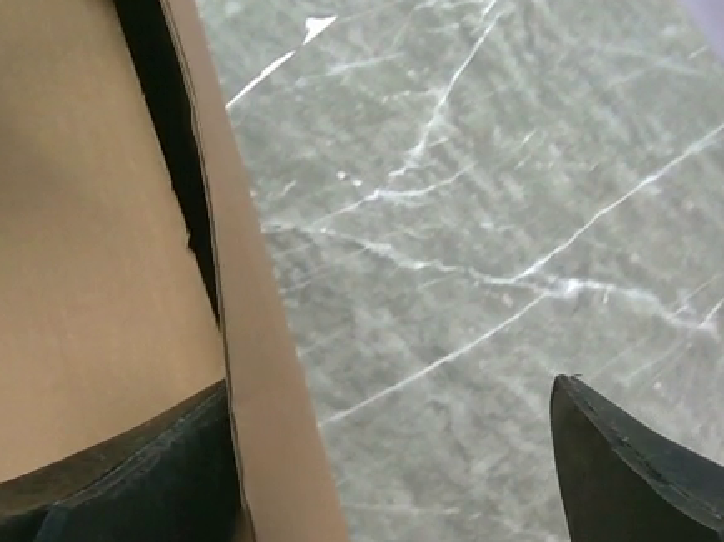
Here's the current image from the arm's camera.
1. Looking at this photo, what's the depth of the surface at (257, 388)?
Judging by eye, the surface at (257, 388) is 0.149 m from the camera.
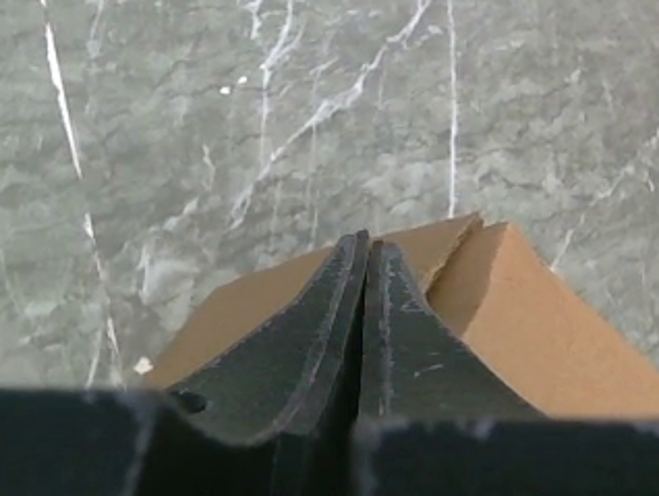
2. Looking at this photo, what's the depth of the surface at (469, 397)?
Judging by eye, the surface at (469, 397) is 0.080 m from the camera.
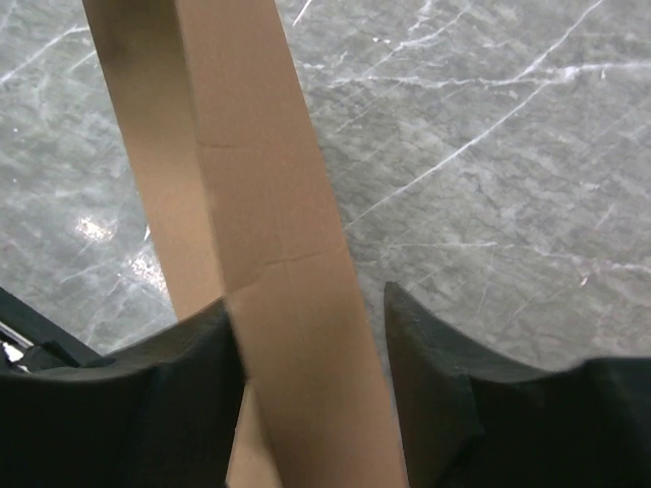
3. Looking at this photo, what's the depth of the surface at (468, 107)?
Judging by eye, the surface at (468, 107) is 0.352 m from the camera.
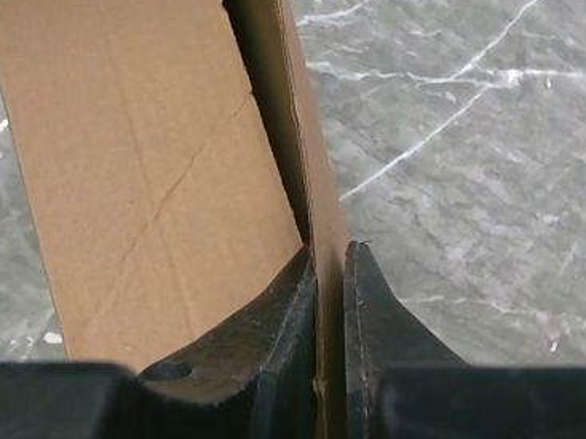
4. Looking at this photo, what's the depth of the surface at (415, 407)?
Judging by eye, the surface at (415, 407) is 0.033 m from the camera.
